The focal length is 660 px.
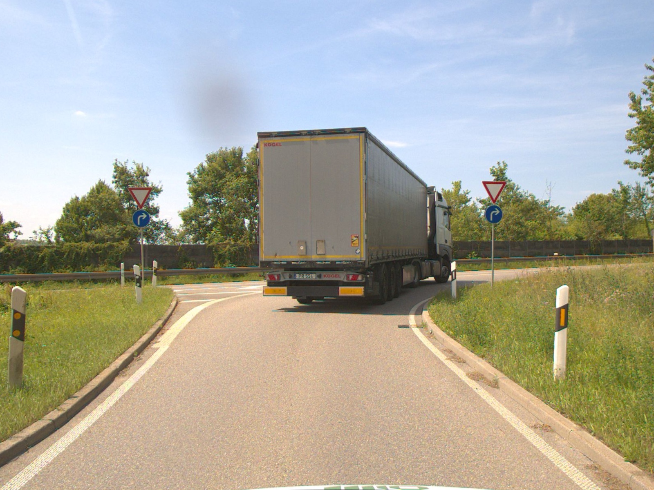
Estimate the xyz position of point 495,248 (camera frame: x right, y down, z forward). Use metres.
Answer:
(12.83, 0.27, 49.94)

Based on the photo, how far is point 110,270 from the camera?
111ft

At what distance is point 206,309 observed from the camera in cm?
1583

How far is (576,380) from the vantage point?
6775 millimetres

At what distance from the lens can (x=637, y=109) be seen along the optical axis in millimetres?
21971

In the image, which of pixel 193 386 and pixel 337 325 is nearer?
pixel 193 386

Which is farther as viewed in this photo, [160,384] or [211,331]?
[211,331]

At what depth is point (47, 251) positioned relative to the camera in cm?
3286

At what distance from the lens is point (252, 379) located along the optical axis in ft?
24.8

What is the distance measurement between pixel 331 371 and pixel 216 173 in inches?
1676

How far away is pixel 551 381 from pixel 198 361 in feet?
14.6

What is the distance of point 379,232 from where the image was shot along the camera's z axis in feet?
52.2

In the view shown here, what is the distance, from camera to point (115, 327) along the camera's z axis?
417 inches

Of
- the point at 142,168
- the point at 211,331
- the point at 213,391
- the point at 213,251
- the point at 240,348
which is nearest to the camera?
the point at 213,391

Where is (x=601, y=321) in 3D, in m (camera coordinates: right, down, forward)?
(4.17, 1.11, 9.96)

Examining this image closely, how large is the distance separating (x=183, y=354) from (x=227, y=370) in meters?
1.45

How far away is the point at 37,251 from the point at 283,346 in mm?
26290

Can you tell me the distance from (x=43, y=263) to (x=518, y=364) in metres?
29.9

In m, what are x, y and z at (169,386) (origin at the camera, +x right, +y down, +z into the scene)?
(-1.72, 1.48, 7.24)

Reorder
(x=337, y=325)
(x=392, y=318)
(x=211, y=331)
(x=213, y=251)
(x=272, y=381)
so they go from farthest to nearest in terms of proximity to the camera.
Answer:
1. (x=213, y=251)
2. (x=392, y=318)
3. (x=337, y=325)
4. (x=211, y=331)
5. (x=272, y=381)

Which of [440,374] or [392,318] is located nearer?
[440,374]

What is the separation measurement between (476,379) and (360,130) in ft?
26.2

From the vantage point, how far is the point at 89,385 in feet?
22.2
